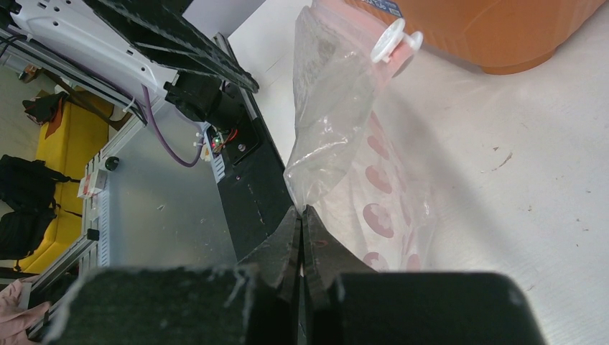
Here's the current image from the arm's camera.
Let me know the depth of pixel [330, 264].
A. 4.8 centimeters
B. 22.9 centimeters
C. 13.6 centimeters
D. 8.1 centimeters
D
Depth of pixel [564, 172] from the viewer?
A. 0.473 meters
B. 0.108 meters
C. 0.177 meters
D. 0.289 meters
D
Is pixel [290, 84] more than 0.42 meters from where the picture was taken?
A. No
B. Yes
B
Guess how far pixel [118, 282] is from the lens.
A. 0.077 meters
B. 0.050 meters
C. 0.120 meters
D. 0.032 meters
D
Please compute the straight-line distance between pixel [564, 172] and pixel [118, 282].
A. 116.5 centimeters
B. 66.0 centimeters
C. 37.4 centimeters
C
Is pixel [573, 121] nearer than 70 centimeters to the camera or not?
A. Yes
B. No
A
